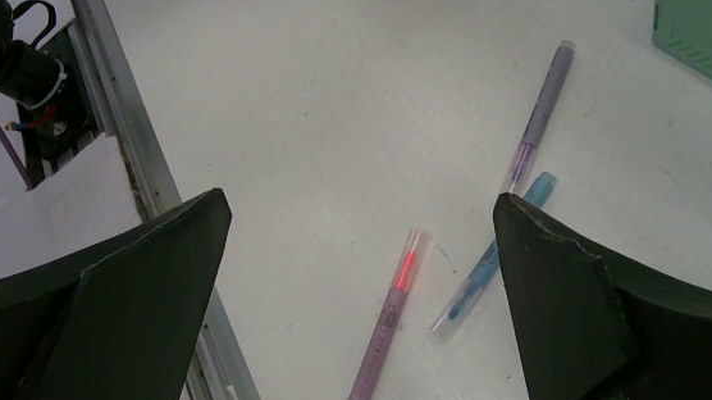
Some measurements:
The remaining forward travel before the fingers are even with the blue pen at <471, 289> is 0.043 m.
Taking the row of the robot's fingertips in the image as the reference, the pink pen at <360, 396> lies below it.
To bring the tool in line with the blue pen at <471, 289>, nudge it right.
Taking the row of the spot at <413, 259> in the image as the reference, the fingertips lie above it.
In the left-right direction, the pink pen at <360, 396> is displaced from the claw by 0.007 m to the left.
